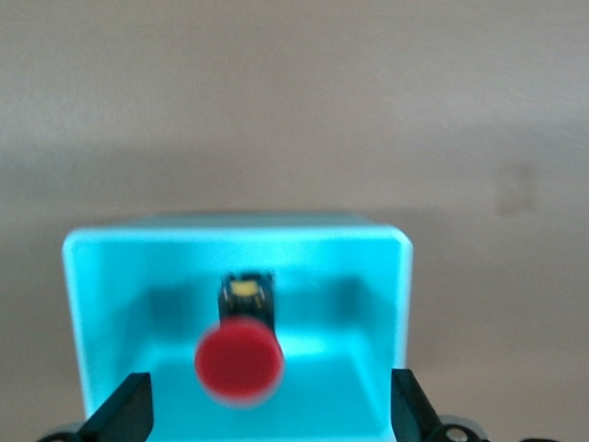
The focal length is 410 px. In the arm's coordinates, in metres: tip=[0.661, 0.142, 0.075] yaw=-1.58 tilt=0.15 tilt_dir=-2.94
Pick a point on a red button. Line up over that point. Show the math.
Red button: at (239, 361)
Spot straight below the gripper: (274, 377)
Gap right in the image ~ -0.014 m
Gap up in the image ~ 0.007 m
Image right, in the arm's axes = (cos(yaw), sin(yaw)) = (cos(-1.58), sin(-1.58)) = (-0.009, -1.000)
Image up, in the arm's axes = (-sin(yaw), cos(yaw)) = (1.000, -0.009)
Move = gap right * image right + gap up * image up = -0.014 * (-0.009, -1.000) + 0.007 * (1.000, -0.009) = (0.007, 0.014) m
New position = tip + move = (0.661, 0.142) + (0.007, 0.014) = (0.668, 0.156) m
Distance to move = sqrt(0.007**2 + 0.014**2) = 0.016 m
Lined up to begin with (within 0.02 m)? 0.016 < 0.02, so yes
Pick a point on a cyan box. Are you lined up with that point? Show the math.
Cyan box: at (144, 277)
Spot straight below the gripper: (274, 377)
Gap right in the image ~ -0.078 m
Gap up in the image ~ 0.017 m
Image right, in the arm's axes = (cos(yaw), sin(yaw)) = (cos(-1.58), sin(-1.58)) = (-0.009, -1.000)
Image up, in the arm's axes = (-sin(yaw), cos(yaw)) = (1.000, -0.009)
Move = gap right * image right + gap up * image up = -0.078 * (-0.009, -1.000) + 0.017 * (1.000, -0.009) = (0.018, 0.078) m
New position = tip + move = (0.661, 0.142) + (0.018, 0.078) = (0.679, 0.220) m
Distance to move = sqrt(0.018**2 + 0.078**2) = 0.080 m
Lined up (within 0.02 m)? 0.080 >= 0.02, so no
